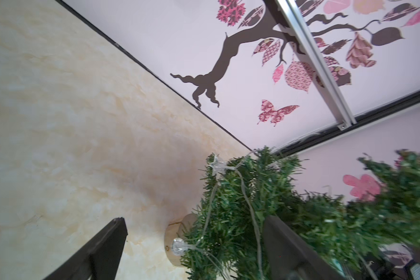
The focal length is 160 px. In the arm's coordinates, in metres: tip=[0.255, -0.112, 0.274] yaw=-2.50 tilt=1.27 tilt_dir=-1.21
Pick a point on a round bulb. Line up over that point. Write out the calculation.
Round bulb: at (178, 245)
Where the gripper would land: (82, 259)
Gap right in the image ~ 0.064 m
Gap up in the image ~ 0.006 m
Image right, in the arm's axes = (cos(yaw), sin(yaw)) = (cos(-2.50), sin(-2.50)) = (-0.801, -0.598)
Image up, in the arm's axes = (-sin(yaw), cos(yaw)) = (0.598, -0.801)
Move = gap right * image right + gap up * image up = 0.064 * (-0.801, -0.598) + 0.006 * (0.598, -0.801) = (-0.048, -0.043) m
Goal = tip + move = (0.255, -0.112) + (-0.048, -0.043) = (0.207, -0.155) m
Distance to move = sqrt((-0.048)**2 + (-0.043)**2) = 0.064 m
Lined up before the move (within 0.02 m)? 0.064 >= 0.02, so no
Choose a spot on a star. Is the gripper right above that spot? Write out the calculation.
Star: at (215, 163)
Where the gripper would land: (82, 259)
Gap right in the image ~ 0.108 m
Gap up in the image ~ 0.111 m
Image right, in the arm's axes = (cos(yaw), sin(yaw)) = (cos(-2.50), sin(-2.50)) = (-0.801, -0.598)
Image up, in the arm's axes = (-sin(yaw), cos(yaw)) = (0.598, -0.801)
Move = gap right * image right + gap up * image up = 0.108 * (-0.801, -0.598) + 0.111 * (0.598, -0.801) = (-0.020, -0.153) m
Goal = tip + move = (0.255, -0.112) + (-0.020, -0.153) = (0.235, -0.265) m
Distance to move = sqrt((-0.020)**2 + (-0.153)**2) = 0.154 m
Lined up (within 0.02 m)? 0.154 >= 0.02, so no
